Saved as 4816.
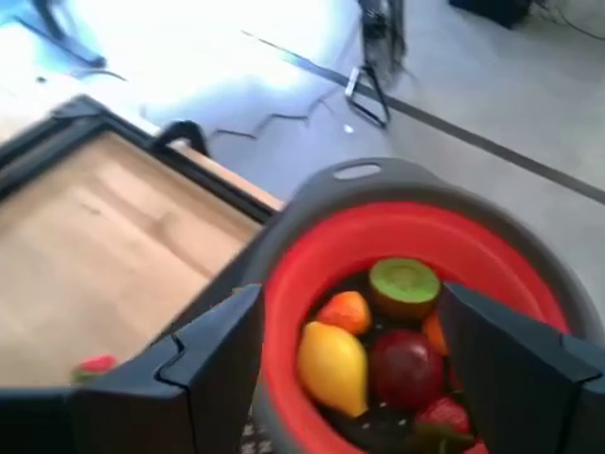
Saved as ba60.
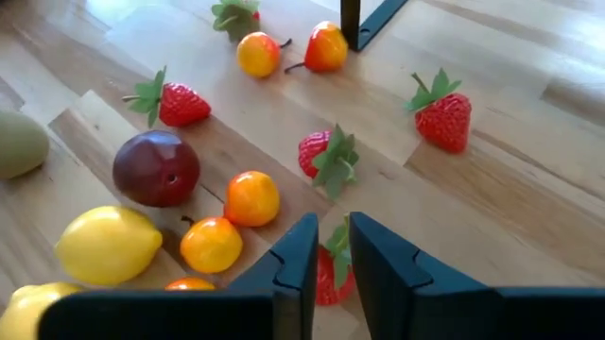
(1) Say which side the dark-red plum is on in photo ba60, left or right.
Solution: Left.
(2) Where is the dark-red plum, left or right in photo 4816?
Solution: Right.
